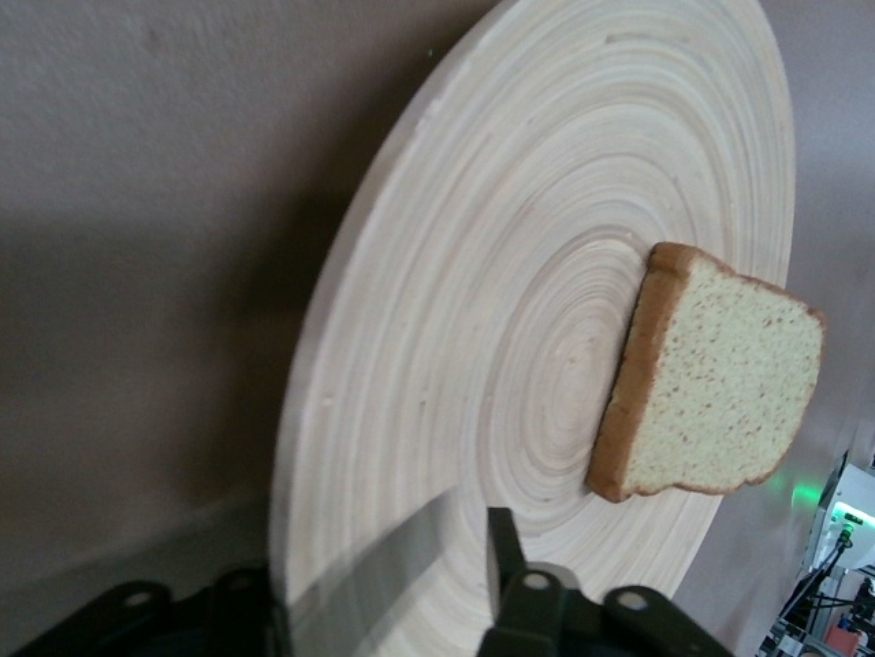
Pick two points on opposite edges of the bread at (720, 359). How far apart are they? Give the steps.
True size ≈ 10.3 cm
Edges: (683, 487), (745, 277)
Apparent size = √((745 - 683)² + (487 - 277)²) = 219 px
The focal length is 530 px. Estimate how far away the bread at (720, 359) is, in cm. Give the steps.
Depth = focal length · true size / apparent size = 530 · 10.3 / 219 = 24.9 cm
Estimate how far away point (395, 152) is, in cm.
10.0
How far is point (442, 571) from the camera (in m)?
0.173
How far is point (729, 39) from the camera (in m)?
0.187
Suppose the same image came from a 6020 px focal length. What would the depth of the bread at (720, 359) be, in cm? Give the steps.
Depth = focal length · true size / apparent size = 6020 · 10.3 / 219 = 283.1 cm
